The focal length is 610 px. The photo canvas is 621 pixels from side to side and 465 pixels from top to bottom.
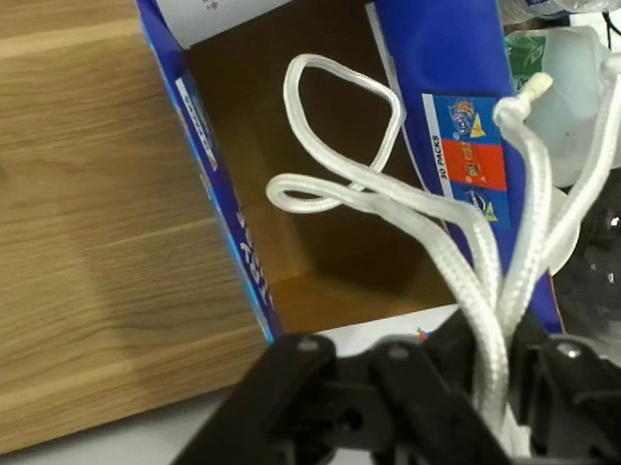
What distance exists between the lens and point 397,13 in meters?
0.33

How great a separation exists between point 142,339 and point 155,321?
0.02 m

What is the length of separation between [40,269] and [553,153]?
16.28 inches

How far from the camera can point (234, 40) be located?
0.49 meters

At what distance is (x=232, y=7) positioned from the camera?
30.4cm

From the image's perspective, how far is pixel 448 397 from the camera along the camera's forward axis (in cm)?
10.2

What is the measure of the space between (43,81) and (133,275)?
0.17 m

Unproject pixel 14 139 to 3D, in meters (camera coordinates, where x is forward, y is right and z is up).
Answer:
(0.490, -0.222, 0.070)

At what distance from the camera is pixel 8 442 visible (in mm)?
552

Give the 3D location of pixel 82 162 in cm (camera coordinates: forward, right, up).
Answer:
(50.1, -17.7, 5.5)

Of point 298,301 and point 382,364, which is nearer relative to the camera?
point 382,364

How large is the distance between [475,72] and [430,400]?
24.0 centimetres

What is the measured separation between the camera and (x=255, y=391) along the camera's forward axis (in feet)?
0.36

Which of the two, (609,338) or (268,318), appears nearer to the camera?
(268,318)

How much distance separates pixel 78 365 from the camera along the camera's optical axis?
21.46 inches

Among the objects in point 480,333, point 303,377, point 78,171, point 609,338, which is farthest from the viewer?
point 609,338

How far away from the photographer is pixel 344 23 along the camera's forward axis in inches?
19.56
